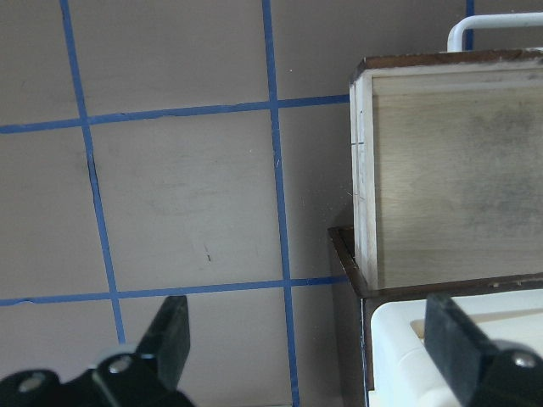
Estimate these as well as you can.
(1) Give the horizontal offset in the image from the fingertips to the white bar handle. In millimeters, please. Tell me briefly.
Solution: Looks like 189 mm right.
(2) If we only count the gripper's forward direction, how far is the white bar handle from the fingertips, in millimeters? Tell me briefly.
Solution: About 219 mm along the axis.
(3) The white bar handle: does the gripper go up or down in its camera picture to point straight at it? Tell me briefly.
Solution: The answer is up.
